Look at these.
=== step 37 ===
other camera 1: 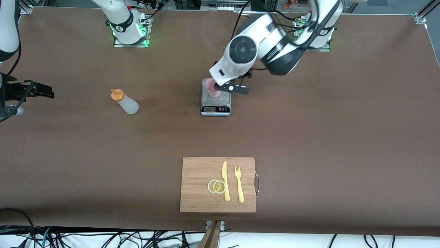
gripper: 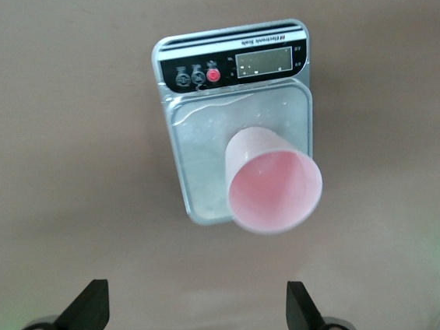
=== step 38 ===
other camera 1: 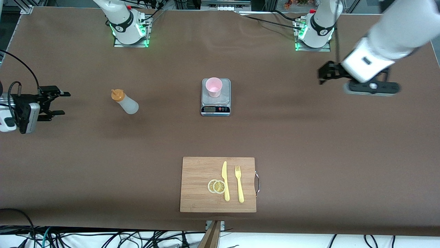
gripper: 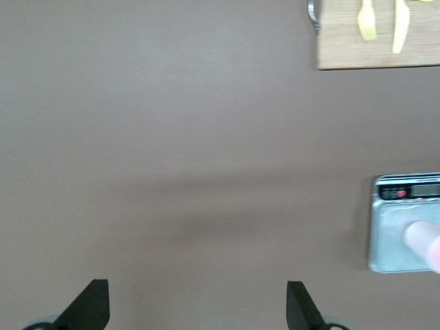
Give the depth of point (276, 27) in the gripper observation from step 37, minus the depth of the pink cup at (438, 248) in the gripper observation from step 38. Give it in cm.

-21.0 cm

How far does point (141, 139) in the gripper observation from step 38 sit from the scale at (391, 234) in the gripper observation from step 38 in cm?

51.6 cm

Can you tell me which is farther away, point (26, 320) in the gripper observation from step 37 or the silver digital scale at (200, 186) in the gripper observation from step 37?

point (26, 320) in the gripper observation from step 37

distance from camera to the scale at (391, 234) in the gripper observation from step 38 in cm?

58.2 cm

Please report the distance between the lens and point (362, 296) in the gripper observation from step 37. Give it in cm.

49.2 cm

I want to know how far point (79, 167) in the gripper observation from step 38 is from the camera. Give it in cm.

57.3 cm

